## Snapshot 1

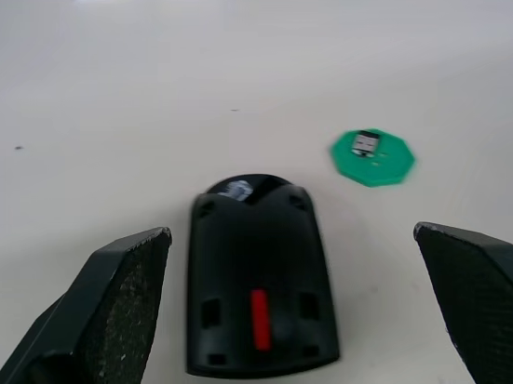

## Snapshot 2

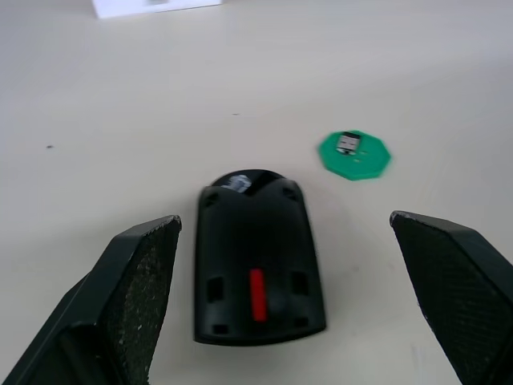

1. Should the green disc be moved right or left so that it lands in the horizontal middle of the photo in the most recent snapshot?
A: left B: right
A
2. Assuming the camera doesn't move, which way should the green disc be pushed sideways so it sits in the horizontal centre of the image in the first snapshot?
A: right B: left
B
